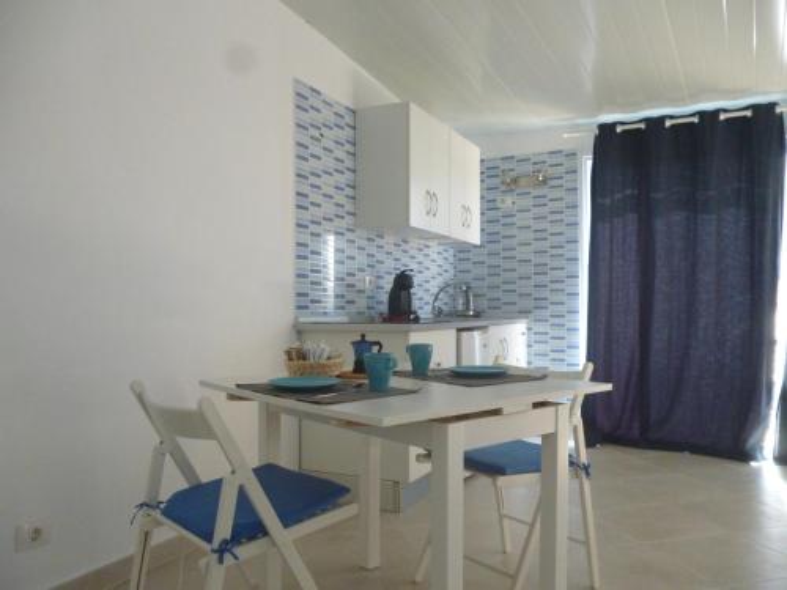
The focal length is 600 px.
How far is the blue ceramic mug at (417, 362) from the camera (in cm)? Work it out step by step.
Opposite edges: (419, 343), (419, 377)
True size ≈ 10.3 cm
Size in the image = 377 - 343 = 34 px
Distance from the camera = focal length * true size / size in the image = 600 * 10.3 / 34 = 181.8 cm
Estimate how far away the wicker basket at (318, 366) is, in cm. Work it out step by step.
Opposite edges: (286, 369), (344, 366)
True size ≈ 17.0 cm
Size in the image = sqrt((344 - 286)^2 + (369 - 366)^2) = 58 px
Distance from the camera = focal length * true size / size in the image = 600 * 17.0 / 58 = 175.9 cm
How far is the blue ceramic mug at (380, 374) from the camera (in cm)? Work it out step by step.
Opposite edges: (380, 352), (380, 391)
True size ≈ 10.0 cm
Size in the image = 391 - 352 = 39 px
Distance from the camera = focal length * true size / size in the image = 600 * 10.0 / 39 = 153.8 cm
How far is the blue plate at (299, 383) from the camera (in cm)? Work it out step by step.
Opposite edges: (269, 384), (339, 382)
True size ≈ 17.9 cm
Size in the image = sqrt((339 - 269)^2 + (384 - 382)^2) = 70 px
Distance from the camera = focal length * true size / size in the image = 600 * 17.9 / 70 = 153.4 cm
